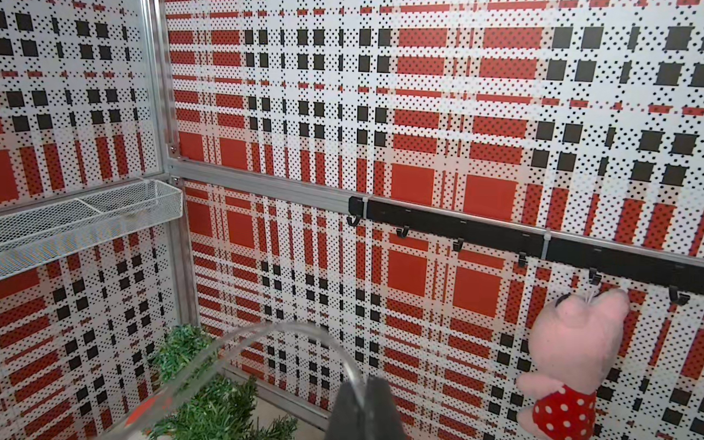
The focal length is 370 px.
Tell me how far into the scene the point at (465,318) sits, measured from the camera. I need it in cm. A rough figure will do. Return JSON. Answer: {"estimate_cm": 60}
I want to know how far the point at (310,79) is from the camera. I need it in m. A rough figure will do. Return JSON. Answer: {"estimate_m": 0.59}
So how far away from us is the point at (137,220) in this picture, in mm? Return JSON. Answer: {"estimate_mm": 651}
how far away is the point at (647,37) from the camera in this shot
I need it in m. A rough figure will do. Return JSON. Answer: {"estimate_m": 0.38}
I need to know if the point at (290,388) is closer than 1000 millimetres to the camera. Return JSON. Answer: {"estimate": true}
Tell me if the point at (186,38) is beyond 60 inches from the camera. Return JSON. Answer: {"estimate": false}
